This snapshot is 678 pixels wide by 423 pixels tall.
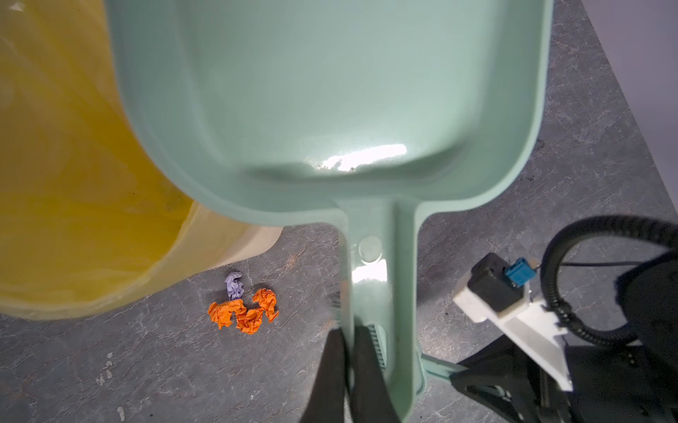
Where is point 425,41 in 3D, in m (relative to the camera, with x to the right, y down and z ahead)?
(0.032, -0.061, 0.093)

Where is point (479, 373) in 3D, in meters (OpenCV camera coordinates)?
(0.129, 0.146, 0.226)

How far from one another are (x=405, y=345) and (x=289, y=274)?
28.0 centimetres

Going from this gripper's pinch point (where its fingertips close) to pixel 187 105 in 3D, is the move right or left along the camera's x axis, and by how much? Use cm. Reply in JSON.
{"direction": "left", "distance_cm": 5.1}

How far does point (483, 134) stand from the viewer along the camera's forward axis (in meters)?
0.102

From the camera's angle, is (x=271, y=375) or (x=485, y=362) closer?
(x=485, y=362)

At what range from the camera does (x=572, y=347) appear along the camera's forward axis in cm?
19.1

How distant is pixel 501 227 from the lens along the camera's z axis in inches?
15.55

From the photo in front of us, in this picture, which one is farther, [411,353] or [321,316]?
[321,316]

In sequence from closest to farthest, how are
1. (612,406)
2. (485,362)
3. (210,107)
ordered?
(210,107)
(612,406)
(485,362)

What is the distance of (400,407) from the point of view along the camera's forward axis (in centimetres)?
9.2

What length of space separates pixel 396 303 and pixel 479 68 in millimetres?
97

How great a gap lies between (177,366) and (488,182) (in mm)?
414

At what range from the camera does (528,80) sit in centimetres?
9.2

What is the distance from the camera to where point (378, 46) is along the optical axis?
0.088m

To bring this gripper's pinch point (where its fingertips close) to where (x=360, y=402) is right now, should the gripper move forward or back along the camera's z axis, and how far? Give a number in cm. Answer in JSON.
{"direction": "back", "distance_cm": 3.1}

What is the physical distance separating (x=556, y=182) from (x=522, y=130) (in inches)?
17.55

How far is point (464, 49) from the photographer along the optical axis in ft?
0.319

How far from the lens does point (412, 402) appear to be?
91mm

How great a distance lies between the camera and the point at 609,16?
1.592 ft

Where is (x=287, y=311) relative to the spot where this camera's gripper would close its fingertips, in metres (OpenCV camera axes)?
(-0.079, 0.087, 0.248)

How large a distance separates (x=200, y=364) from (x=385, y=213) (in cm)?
36.9

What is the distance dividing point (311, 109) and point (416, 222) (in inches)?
2.16

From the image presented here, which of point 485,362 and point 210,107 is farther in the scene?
point 485,362

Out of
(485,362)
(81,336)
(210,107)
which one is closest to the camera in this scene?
(210,107)

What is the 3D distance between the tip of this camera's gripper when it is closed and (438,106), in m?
0.100

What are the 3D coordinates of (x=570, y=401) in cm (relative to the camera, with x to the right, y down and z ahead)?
(16.5, 13.2, 17.4)
